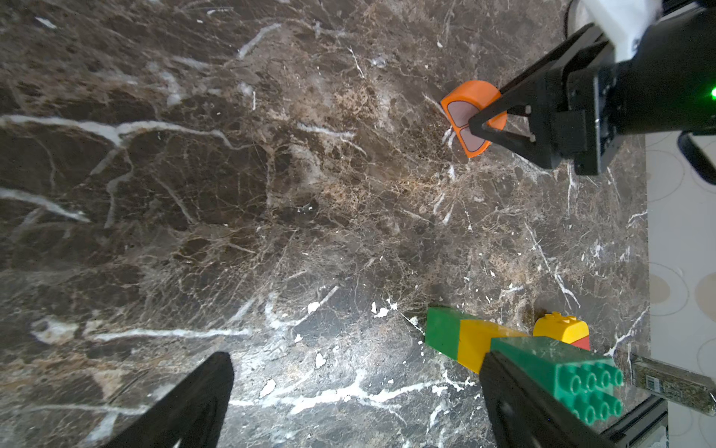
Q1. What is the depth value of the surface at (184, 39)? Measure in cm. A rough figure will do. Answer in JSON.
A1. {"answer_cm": 16}

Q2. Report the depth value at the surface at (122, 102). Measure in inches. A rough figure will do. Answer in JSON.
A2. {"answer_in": 6}

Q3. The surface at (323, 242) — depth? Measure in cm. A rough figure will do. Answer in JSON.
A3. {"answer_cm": 19}

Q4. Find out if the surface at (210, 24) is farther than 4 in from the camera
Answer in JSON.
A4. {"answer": true}

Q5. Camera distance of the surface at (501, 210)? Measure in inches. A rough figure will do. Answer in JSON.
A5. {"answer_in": 11}

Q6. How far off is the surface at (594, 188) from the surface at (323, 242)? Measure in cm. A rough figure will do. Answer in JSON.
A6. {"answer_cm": 45}

